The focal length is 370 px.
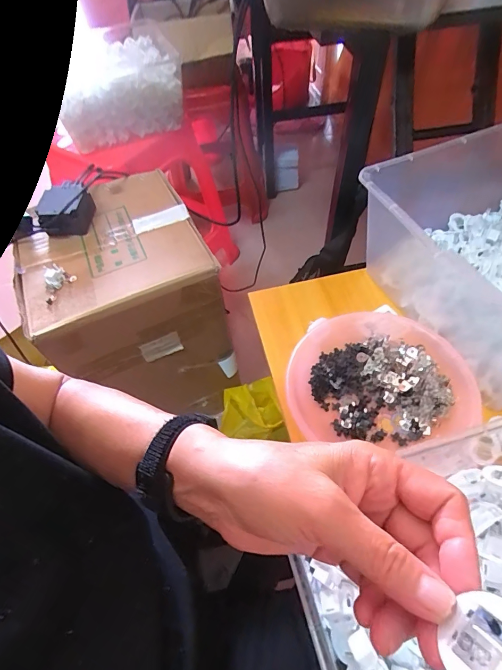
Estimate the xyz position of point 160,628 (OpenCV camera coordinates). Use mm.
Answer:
(-68, 222, 282)

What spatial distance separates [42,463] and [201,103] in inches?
43.18

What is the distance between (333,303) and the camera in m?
0.505

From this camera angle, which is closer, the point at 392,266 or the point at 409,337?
the point at 409,337

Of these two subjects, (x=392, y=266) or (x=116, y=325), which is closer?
(x=392, y=266)

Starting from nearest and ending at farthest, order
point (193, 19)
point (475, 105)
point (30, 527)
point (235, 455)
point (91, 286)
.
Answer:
point (235, 455) < point (30, 527) < point (91, 286) < point (475, 105) < point (193, 19)

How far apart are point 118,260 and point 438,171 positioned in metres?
0.492

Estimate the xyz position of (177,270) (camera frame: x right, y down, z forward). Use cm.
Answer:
(-11.3, -10.0, 57.6)

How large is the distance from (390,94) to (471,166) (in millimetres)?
164

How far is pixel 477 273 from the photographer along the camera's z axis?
0.446 meters

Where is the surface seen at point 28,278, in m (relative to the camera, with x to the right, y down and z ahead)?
(-0.354, -0.090, 0.594)

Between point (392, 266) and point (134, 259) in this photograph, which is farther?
point (134, 259)

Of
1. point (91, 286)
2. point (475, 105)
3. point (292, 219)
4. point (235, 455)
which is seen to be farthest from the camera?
point (292, 219)

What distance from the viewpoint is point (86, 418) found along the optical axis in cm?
28.9

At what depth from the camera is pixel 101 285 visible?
576mm

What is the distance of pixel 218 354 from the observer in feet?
2.437

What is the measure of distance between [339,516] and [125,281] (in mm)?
505

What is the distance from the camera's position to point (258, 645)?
37.7cm

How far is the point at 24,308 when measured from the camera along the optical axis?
1.834ft

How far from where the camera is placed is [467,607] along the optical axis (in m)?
0.147

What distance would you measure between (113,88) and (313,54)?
106.6 centimetres

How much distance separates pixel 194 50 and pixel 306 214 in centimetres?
61.9

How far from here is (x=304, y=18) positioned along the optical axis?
392 mm
